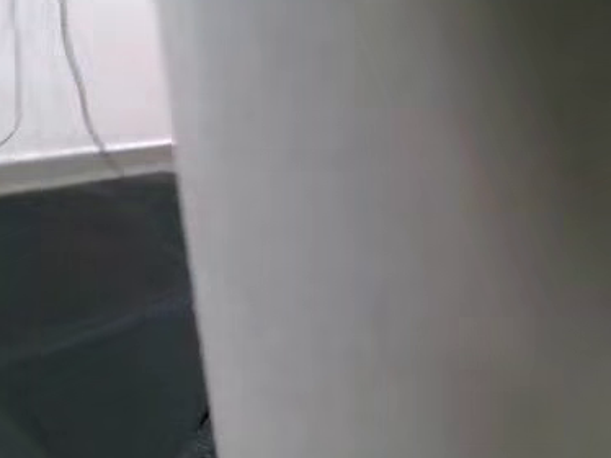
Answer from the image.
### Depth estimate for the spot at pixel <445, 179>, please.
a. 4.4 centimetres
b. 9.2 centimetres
a

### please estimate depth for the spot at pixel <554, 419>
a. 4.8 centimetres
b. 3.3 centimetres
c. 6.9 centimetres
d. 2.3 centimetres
a

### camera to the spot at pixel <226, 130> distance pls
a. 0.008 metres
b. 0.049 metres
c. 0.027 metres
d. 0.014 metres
b

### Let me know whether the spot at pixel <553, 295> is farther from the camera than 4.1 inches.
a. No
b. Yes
a

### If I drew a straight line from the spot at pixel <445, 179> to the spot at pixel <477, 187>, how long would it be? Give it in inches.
0.1 inches.

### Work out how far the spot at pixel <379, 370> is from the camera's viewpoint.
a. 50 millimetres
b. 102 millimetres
a

